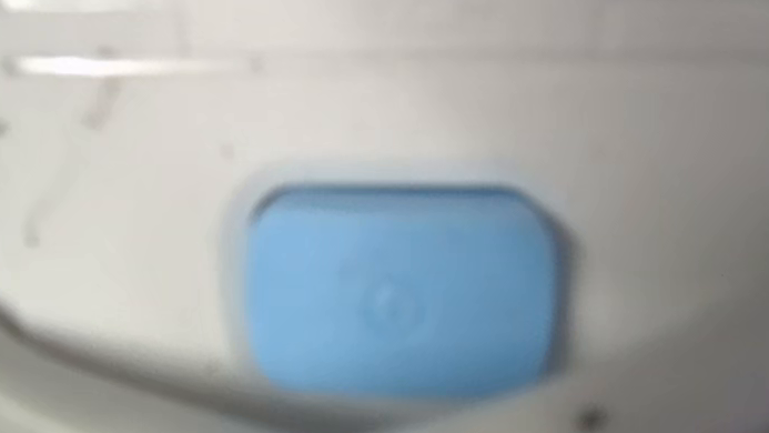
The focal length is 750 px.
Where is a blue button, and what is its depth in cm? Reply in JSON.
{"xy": [400, 296], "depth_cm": 5.2}
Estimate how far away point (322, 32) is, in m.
0.049
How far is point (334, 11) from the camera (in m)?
0.049
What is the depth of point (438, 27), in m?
0.049
